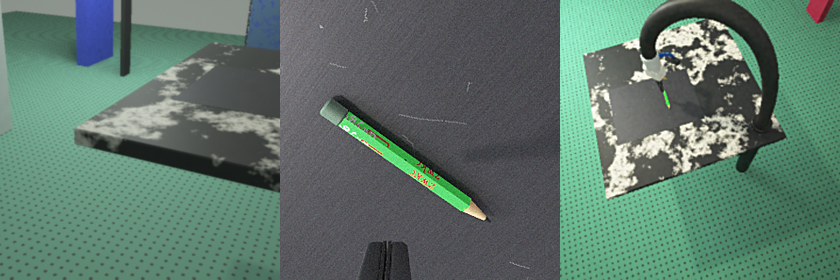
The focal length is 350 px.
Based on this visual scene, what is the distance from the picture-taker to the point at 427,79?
6.49 inches

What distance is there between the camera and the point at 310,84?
165 mm

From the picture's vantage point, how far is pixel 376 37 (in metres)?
0.16

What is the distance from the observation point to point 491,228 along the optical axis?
0.663ft

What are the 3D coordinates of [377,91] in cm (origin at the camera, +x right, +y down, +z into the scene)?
(-2.0, -2.3, 16.7)

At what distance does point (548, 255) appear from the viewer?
0.693 feet

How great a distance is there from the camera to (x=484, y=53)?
6.30 inches

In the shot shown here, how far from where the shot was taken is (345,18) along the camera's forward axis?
15.3cm

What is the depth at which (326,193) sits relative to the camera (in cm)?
19.1

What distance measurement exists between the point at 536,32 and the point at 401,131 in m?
0.08

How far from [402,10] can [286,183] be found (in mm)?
108

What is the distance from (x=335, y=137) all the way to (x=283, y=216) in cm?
6.0

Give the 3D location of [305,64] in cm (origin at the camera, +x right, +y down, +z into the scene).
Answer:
(-5.3, -3.5, 16.1)

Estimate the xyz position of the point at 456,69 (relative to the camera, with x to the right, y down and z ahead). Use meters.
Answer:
(0.017, -0.033, 0.163)

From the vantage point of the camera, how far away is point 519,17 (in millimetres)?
154
